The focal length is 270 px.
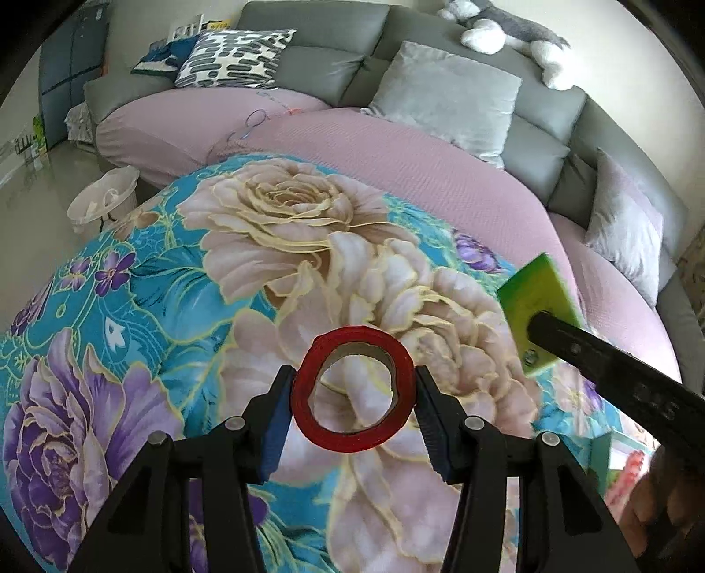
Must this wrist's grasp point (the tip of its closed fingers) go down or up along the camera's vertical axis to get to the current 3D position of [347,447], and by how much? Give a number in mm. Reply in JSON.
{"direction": "down", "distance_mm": 21}

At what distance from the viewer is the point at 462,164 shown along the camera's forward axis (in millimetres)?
488

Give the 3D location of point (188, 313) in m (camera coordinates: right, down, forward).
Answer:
(-0.112, 0.007, 0.162)

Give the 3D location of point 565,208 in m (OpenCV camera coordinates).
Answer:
(0.717, -0.319, 0.653)

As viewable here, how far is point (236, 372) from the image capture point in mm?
153

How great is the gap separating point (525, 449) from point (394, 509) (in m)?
0.107

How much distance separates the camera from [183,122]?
1.492 feet

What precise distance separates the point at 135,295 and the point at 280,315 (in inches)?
4.65

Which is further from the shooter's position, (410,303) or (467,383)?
(410,303)

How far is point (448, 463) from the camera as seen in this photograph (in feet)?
0.212

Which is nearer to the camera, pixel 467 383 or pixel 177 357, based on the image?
pixel 177 357

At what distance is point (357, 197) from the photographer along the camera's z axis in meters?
0.302

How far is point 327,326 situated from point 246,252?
3.52 inches

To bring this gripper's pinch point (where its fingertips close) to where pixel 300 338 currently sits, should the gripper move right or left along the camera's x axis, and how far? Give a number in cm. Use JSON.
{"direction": "left", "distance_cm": 3.4}

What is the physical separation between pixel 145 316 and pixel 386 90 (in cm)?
76.6

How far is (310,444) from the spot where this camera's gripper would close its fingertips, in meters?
0.054

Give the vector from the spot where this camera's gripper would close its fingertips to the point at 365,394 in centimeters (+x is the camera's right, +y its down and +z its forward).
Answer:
(1.0, 2.3, 3.5)

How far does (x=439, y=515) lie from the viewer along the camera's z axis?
128 mm

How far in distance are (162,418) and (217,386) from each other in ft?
0.144

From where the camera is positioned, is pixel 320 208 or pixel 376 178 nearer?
pixel 320 208

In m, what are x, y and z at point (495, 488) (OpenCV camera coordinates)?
(0.035, 0.045, 0.048)

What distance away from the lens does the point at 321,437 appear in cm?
9.6

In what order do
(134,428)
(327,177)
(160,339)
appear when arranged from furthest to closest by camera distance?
(327,177)
(160,339)
(134,428)

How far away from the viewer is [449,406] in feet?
0.280

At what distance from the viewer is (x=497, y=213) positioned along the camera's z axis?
1.302 feet

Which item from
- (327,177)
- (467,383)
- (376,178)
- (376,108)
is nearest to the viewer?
(467,383)

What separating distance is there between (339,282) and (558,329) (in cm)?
15.8
